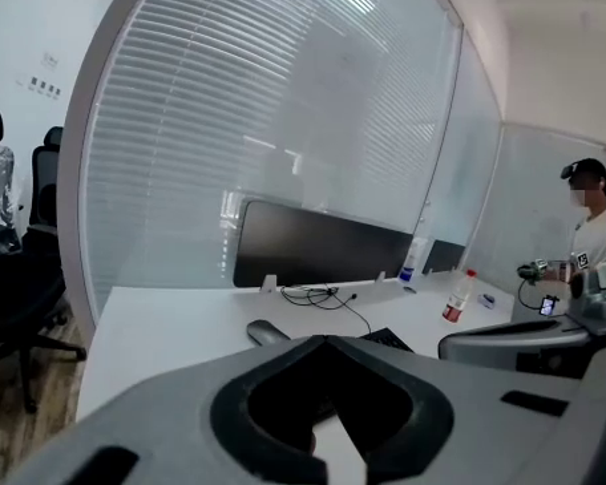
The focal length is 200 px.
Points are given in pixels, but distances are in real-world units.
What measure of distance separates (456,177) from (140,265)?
152.7 centimetres

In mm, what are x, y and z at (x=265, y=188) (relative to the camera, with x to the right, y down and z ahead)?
(-99, -141, 509)

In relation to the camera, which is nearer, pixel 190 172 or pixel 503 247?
pixel 190 172

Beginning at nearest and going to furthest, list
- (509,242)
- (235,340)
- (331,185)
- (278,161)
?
(235,340) → (278,161) → (331,185) → (509,242)

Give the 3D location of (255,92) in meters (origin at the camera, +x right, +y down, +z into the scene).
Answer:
(-0.119, -0.357, 0.411)

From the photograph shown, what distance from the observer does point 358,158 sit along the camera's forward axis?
2.025 feet

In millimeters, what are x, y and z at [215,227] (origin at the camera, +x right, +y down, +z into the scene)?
(-215, -36, 481)

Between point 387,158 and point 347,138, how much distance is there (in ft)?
0.68

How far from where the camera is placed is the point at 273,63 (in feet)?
1.31

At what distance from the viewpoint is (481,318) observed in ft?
2.34

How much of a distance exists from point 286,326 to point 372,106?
718 mm

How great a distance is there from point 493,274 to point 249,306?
2124 millimetres

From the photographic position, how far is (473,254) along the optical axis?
157.3 cm

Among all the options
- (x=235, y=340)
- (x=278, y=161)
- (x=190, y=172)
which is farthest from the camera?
(x=278, y=161)

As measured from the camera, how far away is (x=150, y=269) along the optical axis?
1.415ft

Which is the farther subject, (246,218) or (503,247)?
(503,247)

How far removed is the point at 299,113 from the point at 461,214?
140.7 centimetres

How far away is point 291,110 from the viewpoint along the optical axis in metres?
0.47

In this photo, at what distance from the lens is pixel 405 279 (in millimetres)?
936

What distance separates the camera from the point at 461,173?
103.3 centimetres

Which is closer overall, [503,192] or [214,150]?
[214,150]

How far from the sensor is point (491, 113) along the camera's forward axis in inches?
42.46

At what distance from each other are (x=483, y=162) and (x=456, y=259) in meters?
0.85
